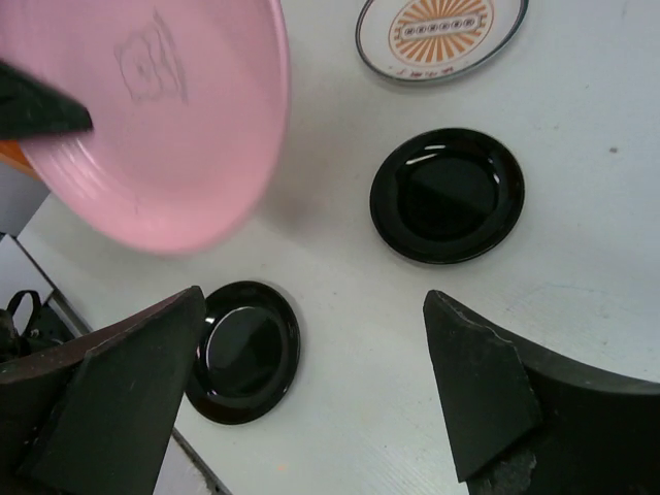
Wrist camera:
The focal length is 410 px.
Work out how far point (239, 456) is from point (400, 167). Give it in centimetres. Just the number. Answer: 34.4
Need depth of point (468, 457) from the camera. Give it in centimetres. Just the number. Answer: 10.1
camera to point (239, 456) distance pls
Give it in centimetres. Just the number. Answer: 41.0
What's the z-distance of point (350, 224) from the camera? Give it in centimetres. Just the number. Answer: 45.0
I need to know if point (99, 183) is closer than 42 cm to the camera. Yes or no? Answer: Yes
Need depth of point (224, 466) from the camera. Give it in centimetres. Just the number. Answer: 41.2
